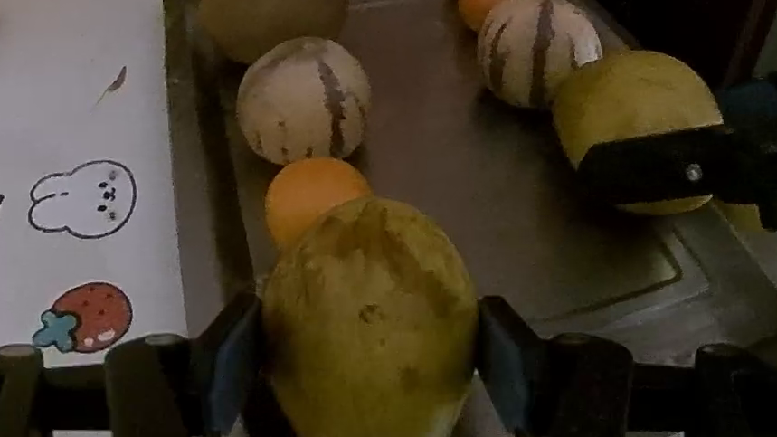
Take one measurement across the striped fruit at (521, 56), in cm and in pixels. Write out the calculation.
True size ≈ 4.7 cm
Edge pixels: (488, 88), (574, 6)
Size in the image = √((574 − 488)² + (88 − 6)²) = 119 px
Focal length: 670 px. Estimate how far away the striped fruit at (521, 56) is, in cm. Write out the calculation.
Distance from the camera = focal length × true size / size in the image = 670 × 4.7 / 119 = 26.5 cm
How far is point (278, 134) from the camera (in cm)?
22.2
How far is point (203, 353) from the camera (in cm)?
10.7
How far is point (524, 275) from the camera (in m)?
0.206
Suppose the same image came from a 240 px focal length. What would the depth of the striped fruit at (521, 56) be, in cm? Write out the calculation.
Distance from the camera = focal length × true size / size in the image = 240 × 4.7 / 119 = 9.5 cm
